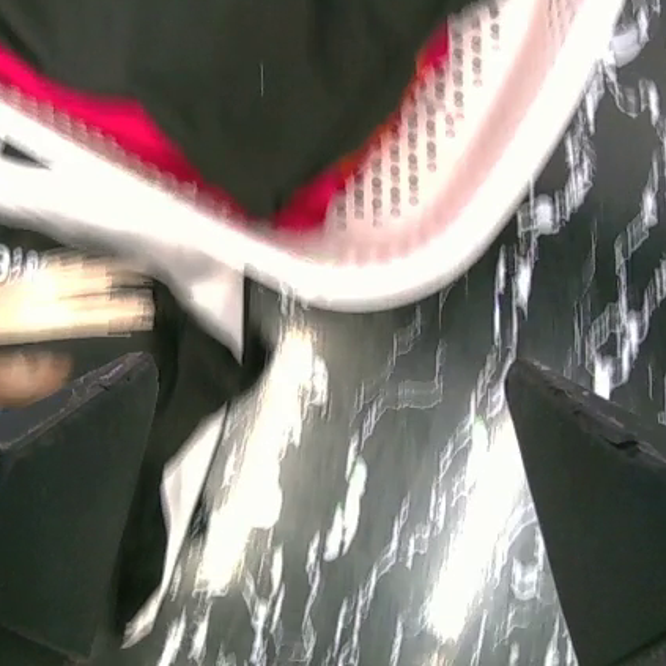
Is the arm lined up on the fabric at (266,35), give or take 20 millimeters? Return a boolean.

False

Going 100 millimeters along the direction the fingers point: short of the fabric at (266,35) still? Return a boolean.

True

